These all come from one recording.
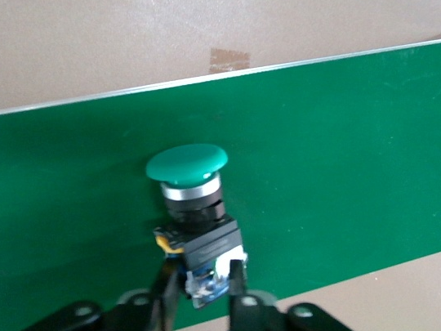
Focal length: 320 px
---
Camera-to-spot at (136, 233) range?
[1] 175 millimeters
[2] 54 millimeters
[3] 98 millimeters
[1]
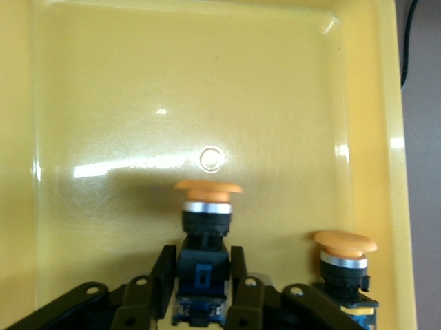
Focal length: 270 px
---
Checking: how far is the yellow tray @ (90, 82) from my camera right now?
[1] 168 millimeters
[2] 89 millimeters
[1]
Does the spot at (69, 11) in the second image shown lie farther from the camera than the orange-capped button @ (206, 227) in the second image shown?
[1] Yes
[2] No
[1]
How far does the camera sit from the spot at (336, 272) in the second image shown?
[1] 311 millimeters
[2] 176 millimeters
[2]
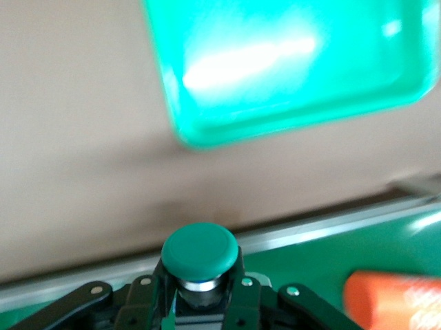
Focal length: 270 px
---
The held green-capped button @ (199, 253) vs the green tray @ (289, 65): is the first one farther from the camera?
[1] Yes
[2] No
[2]
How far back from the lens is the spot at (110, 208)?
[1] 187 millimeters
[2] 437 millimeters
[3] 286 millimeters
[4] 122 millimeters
[3]
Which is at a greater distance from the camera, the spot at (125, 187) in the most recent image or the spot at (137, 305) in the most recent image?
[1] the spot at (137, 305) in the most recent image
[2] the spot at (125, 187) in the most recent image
[2]
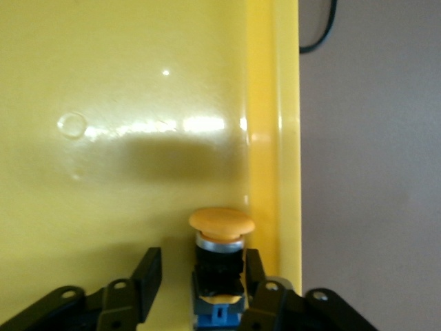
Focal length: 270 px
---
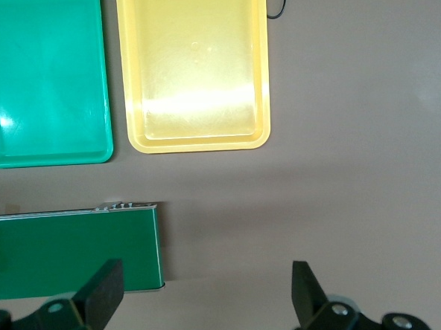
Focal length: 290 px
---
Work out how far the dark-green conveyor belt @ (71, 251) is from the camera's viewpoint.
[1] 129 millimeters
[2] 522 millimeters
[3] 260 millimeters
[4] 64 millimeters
[2]
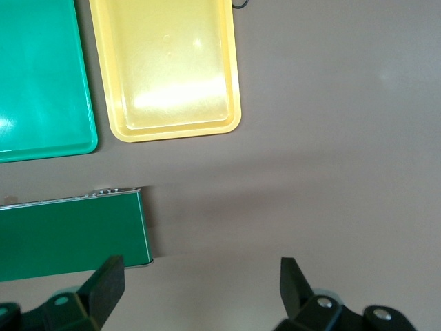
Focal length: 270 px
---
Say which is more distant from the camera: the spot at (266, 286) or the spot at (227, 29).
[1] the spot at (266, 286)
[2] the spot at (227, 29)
[1]
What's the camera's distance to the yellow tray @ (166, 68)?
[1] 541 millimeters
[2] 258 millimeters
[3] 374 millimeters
[1]
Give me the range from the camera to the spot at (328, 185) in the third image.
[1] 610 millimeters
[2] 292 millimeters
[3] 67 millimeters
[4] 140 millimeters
[2]
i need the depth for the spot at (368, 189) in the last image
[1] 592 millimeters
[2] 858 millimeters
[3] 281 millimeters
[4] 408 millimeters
[1]
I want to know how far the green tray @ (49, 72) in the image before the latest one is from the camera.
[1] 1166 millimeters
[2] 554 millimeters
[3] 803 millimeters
[2]
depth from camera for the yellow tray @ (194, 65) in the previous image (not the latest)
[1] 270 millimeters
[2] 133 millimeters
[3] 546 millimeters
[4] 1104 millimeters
[3]
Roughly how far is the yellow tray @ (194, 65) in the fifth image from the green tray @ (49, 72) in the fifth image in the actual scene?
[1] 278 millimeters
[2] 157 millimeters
[1]
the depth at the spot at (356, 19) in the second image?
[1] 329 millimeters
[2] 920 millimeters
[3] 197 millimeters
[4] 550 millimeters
[3]
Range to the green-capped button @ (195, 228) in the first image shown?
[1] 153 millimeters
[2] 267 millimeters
[1]
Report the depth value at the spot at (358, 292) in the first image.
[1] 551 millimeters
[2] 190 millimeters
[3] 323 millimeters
[3]
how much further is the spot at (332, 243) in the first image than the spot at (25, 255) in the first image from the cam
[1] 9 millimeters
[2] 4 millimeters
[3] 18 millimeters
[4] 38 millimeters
[4]
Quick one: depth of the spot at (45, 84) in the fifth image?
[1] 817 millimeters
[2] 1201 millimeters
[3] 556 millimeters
[3]
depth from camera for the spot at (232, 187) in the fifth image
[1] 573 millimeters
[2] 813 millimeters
[1]
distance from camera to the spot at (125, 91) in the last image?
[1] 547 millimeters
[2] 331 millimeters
[1]
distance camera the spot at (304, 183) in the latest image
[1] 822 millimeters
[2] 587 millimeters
[2]
